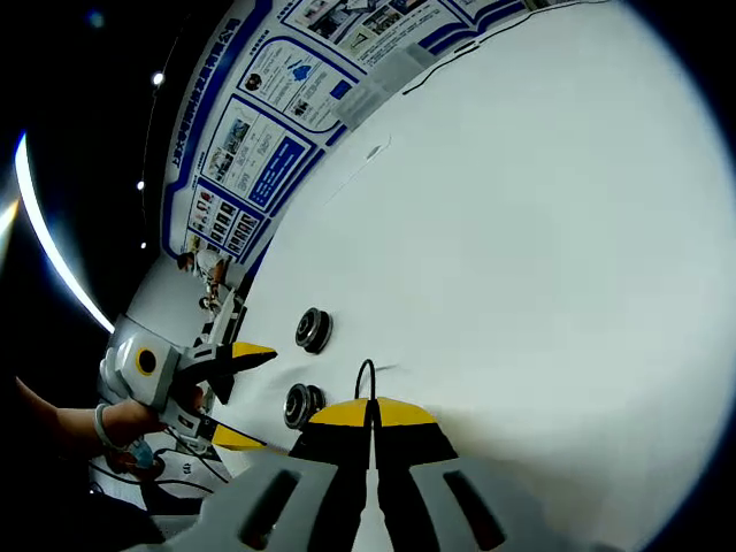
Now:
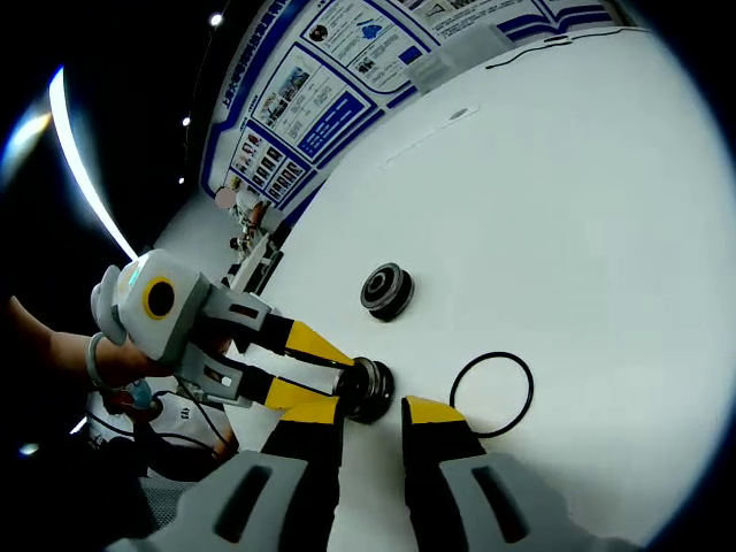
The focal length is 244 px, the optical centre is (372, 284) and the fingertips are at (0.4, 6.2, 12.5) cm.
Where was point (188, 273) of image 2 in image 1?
[162, 343]
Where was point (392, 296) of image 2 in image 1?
[314, 333]
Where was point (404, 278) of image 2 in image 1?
[321, 318]
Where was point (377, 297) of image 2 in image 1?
[304, 336]
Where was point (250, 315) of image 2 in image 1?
[207, 353]
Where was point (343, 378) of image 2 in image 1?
[288, 402]
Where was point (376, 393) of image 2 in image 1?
[307, 411]
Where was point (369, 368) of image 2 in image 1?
[303, 392]
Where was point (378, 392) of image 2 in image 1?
[310, 410]
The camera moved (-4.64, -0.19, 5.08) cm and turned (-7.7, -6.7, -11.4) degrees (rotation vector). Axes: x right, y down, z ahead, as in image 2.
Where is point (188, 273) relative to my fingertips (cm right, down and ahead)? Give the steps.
Same point in image 1: (162, 343)
Lens distortion: too large to triangulate
Estimated depth ≈ 13.7 cm
Right of the camera ≈ -13.1 cm
Down from the camera ≈ -0.8 cm
Offset = (right, down, depth) − fingertips = (-13.1, -0.8, 13.7) − (0.4, 6.2, 12.5) = (-13.5, -7.0, 1.2) cm
If I closed now, would that point be between the fingertips? no
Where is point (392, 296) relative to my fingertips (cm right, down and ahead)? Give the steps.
Same point in image 1: (314, 333)
Lens distortion: small
With the camera's turn undone = (314, 333) rotated by (7.7, 6.7, 11.4) degrees = (339, 290)
Parallax in x = 339 − 392 = -53 px
Pixels from centre = 339 − 372 = -33 px
Depth = (focal length × move right − pixels from centre × move ahead) / parallax = (244 × (-4.64) − (-33) × 5.08) / (-53) = (-1132.16 − (-167.64)) / (-53) = -964.52 / (-53) = 18.2 cm
Right of the camera = (x − centre x) × depth / focal length = (392 − 372) × 18.2 / 244 = 1.5 cm
Down from the camera = (y − centre y) × depth / focal length = (296 − 284) × 18.2 / 244 = 0.9 cm
Offset = (right, down, depth) − fingertips = (1.5, 0.9, 18.2) − (0.4, 6.2, 12.5) = (1.1, -5.3, 5.7) cm
If I closed now, would that point be between the fingertips? no
